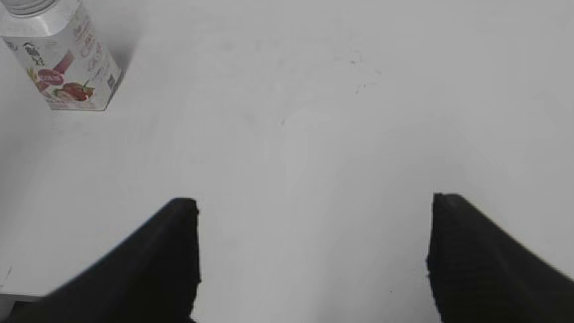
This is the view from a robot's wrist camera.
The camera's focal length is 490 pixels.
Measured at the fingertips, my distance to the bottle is 35 cm.
